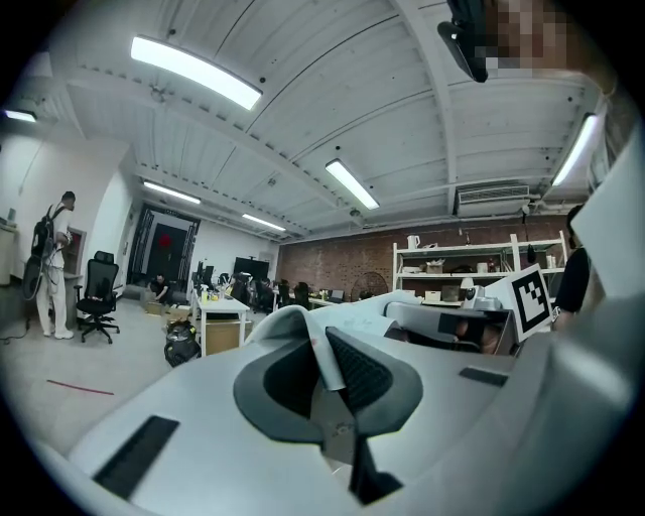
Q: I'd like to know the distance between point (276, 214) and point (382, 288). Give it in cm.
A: 344.9 cm.
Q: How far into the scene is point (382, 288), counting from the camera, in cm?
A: 336.9 cm.
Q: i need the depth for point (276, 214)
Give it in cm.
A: 421.1 cm.
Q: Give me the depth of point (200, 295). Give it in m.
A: 1.793 m.
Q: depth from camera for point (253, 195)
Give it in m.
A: 3.192 m.
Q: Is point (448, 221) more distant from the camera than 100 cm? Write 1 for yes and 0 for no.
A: 1
